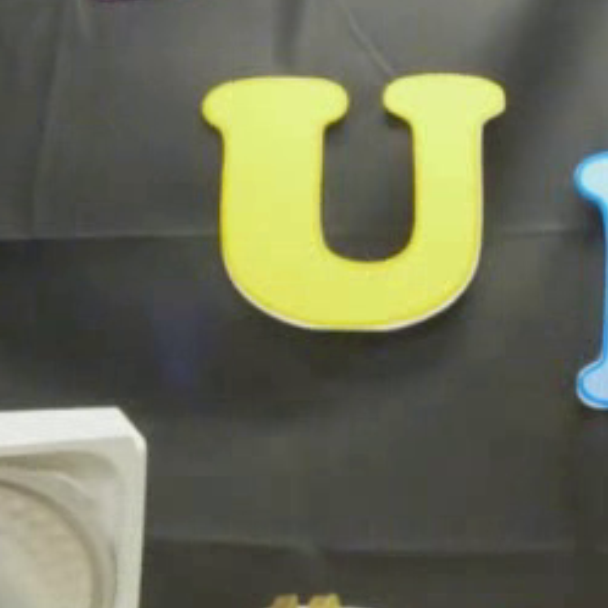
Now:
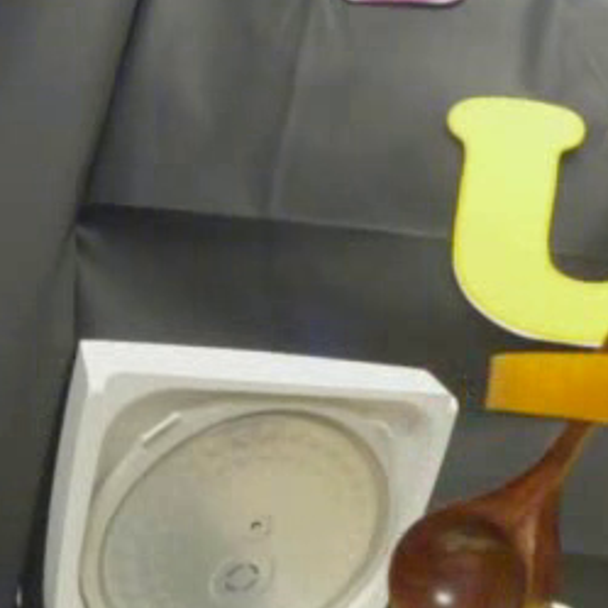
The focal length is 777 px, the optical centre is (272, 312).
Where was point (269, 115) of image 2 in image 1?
[29, 130]
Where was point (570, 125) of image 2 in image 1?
[331, 97]
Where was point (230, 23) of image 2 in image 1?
out of view
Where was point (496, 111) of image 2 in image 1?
[251, 92]
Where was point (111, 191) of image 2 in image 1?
out of view
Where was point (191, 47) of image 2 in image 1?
out of view
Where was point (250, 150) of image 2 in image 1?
[13, 169]
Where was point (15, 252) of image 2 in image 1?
out of view
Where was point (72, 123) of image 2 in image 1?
out of view
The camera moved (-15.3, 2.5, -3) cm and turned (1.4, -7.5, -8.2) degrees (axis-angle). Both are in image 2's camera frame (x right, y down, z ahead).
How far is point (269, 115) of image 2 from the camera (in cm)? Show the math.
Same point in image 1: (29, 130)
Lens distortion: too large to triangulate
Estimated depth ≈ 107.4 cm
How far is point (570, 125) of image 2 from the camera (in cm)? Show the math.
Same point in image 1: (331, 97)
Lens distortion: too large to triangulate
Estimated depth ≈ 93.7 cm
